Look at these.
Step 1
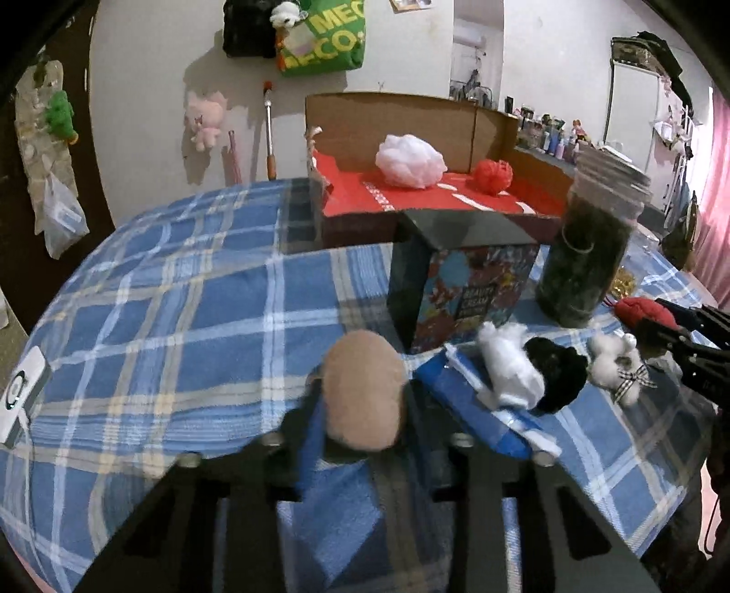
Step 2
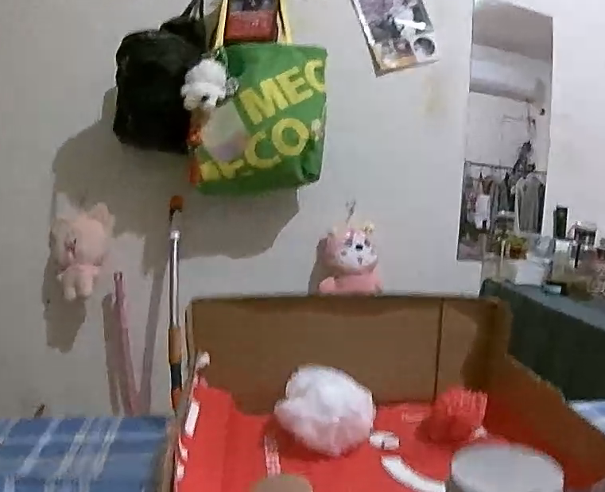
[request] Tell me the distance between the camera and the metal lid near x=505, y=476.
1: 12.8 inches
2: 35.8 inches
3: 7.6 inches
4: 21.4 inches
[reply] 3: 7.6 inches
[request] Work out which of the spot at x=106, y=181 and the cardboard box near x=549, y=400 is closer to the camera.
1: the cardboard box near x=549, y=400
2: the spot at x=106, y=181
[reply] 1: the cardboard box near x=549, y=400
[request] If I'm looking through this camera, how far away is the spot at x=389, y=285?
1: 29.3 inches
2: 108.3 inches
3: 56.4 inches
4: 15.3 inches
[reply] 3: 56.4 inches
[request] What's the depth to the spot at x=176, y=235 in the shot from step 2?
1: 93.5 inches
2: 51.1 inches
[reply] 2: 51.1 inches
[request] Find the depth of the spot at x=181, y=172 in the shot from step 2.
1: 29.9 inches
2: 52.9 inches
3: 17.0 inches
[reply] 2: 52.9 inches
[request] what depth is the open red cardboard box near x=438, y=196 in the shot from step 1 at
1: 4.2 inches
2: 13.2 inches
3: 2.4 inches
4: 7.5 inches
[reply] 2: 13.2 inches
